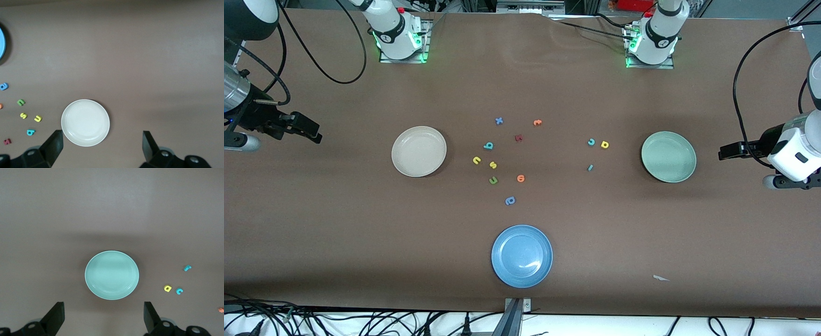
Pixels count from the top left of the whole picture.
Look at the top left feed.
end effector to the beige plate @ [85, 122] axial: 39 cm
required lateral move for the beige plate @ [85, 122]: left
